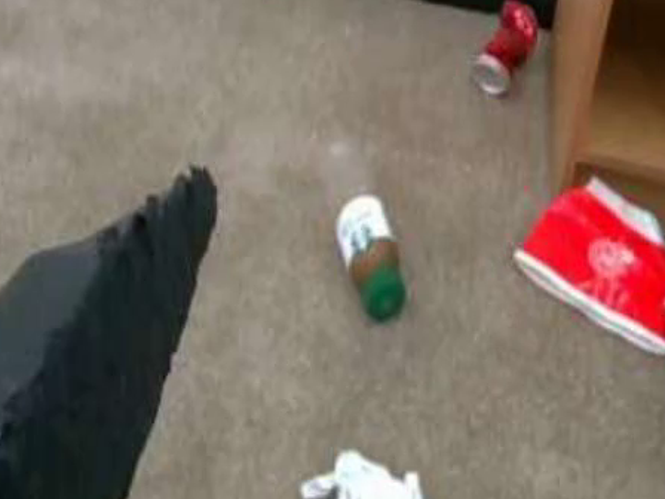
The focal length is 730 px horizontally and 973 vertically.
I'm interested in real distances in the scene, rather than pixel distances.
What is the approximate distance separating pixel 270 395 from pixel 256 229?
0.16 m

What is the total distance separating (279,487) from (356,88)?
1.410 ft

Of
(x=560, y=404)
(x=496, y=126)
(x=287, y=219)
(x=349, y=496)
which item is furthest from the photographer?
(x=496, y=126)

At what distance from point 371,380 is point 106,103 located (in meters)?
0.42

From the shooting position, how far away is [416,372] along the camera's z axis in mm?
661

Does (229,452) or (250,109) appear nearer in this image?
(229,452)

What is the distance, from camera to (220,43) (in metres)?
0.95

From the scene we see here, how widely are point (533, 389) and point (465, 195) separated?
8.27 inches

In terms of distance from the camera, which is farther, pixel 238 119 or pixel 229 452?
pixel 238 119

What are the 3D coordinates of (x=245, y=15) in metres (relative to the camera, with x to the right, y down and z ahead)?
(-0.112, -0.237, 0.989)

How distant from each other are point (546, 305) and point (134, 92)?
0.51 meters

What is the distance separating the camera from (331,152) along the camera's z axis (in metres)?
0.83

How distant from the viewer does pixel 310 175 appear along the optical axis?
807 millimetres

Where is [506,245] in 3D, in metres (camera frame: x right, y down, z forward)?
(0.187, -0.003, 0.754)

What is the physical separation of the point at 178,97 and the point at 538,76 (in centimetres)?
45.6

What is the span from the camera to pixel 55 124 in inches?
33.39

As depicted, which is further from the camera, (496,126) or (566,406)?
(496,126)

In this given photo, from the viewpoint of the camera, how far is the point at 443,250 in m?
0.75

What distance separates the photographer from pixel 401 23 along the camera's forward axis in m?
0.99

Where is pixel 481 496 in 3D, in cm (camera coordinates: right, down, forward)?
(12.4, 15.2, 59.0)

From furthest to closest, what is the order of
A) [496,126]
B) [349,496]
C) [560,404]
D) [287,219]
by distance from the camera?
[496,126] > [287,219] > [560,404] > [349,496]

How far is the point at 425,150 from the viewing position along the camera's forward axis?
0.84 meters

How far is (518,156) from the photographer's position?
0.84 m
